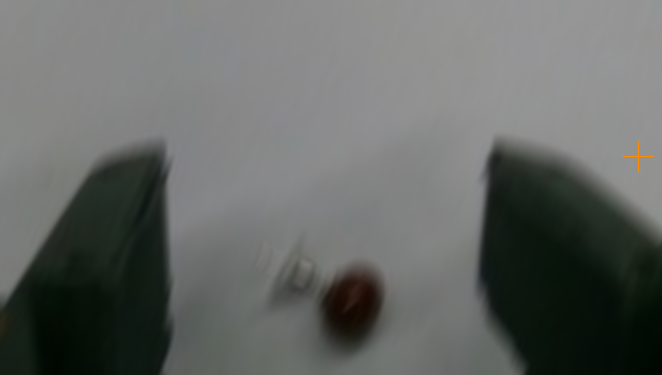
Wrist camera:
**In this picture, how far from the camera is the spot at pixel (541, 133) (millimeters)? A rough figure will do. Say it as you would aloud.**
one hundred thirty-seven millimetres

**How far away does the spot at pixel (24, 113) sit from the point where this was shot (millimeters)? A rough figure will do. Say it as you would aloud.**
one hundred twenty-eight millimetres

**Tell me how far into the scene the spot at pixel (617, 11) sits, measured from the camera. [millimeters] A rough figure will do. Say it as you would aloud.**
one hundred fifty millimetres

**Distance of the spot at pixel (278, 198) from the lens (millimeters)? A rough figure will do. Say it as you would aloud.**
one hundred twenty-seven millimetres

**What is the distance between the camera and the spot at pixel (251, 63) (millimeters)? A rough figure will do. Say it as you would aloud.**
one hundred thirty-seven millimetres

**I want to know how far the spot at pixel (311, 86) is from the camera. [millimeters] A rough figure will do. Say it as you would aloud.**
one hundred thirty-six millimetres

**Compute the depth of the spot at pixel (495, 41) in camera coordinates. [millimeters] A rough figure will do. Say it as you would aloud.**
one hundred forty-four millimetres

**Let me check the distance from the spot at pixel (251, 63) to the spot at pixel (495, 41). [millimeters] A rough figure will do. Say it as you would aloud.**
forty-eight millimetres

